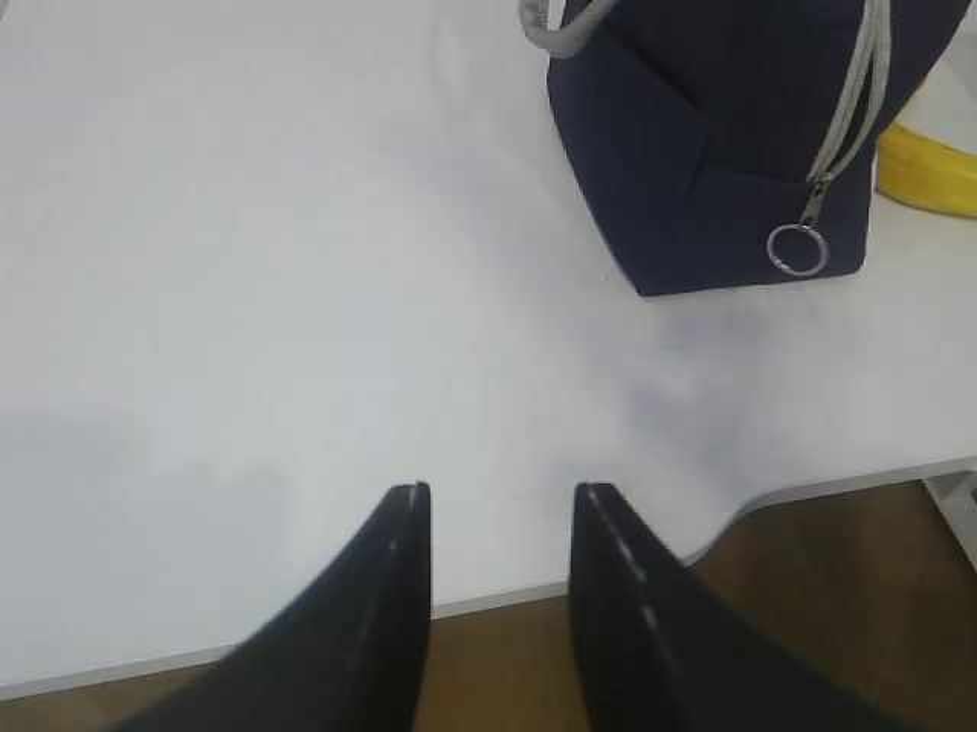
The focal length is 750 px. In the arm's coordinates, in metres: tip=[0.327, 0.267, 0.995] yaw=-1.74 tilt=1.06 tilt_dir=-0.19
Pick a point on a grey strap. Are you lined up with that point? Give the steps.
Grey strap: at (565, 41)
Where the gripper would land if lowered straight down: below the image
Error right in the image: about 0.038 m
Error up in the image: about 0.316 m
Image right, in the arm's axes = (cos(yaw), sin(yaw)) = (cos(-1.74), sin(-1.74)) = (-0.168, -0.986)
Image up, in the arm's axes = (-sin(yaw), cos(yaw)) = (0.986, -0.168)
Move = error right * image right + error up * image up = 0.038 * (-0.168, -0.986) + 0.316 * (0.986, -0.168) = (0.305, -0.091) m
Target = tip + move = (0.327, 0.267) + (0.305, -0.091) = (0.632, 0.176) m
Distance to move = sqrt(0.305^2 + (-0.091)^2) = 0.318 m
Lined up (within 0.02 m)? 0.318 >= 0.02, so no
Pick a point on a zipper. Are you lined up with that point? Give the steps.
Zipper: at (870, 64)
Where the gripper would land if lowered straight down: below the image
Error right in the image: about 0.164 m
Error up in the image: about 0.252 m
Image right, in the arm's axes = (cos(yaw), sin(yaw)) = (cos(-1.74), sin(-1.74)) = (-0.168, -0.986)
Image up, in the arm's axes = (-sin(yaw), cos(yaw)) = (0.986, -0.168)
Move = error right * image right + error up * image up = 0.164 * (-0.168, -0.986) + 0.252 * (0.986, -0.168) = (0.221, -0.204) m
Target = tip + move = (0.327, 0.267) + (0.221, -0.204) = (0.548, 0.063) m
Distance to move = sqrt(0.221^2 + (-0.204)^2) = 0.301 m
Lined up (within 0.02 m)? 0.301 >= 0.02, so no
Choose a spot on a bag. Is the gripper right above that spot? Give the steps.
Bag: at (721, 122)
Where the gripper would land if lowered straight down: below the image
Error right in the image: about 0.105 m
Error up in the image: about 0.244 m
Image right, in the arm's axes = (cos(yaw), sin(yaw)) = (cos(-1.74), sin(-1.74)) = (-0.168, -0.986)
Image up, in the arm's axes = (-sin(yaw), cos(yaw)) = (0.986, -0.168)
Move = error right * image right + error up * image up = 0.105 * (-0.168, -0.986) + 0.244 * (0.986, -0.168) = (0.223, -0.145) m
Target = tip + move = (0.327, 0.267) + (0.223, -0.145) = (0.550, 0.122) m
Distance to move = sqrt(0.223^2 + (-0.145)^2) = 0.266 m
Lined up (within 0.02 m)? 0.266 >= 0.02, so no
